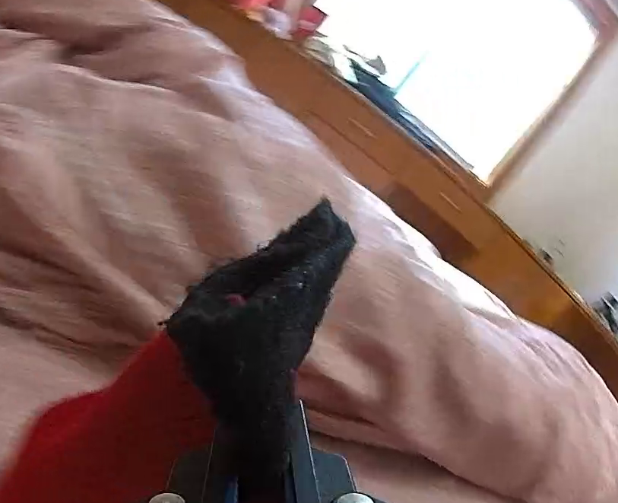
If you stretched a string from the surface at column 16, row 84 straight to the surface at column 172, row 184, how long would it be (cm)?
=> The distance is about 16.8 centimetres.
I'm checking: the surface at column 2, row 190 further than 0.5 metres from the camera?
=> No
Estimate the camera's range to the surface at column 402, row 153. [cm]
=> 211.6 centimetres, roughly.
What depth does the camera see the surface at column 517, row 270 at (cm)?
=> Roughly 223.3 centimetres.
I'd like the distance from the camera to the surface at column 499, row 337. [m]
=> Around 0.540 metres.
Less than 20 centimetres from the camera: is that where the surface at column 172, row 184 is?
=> No
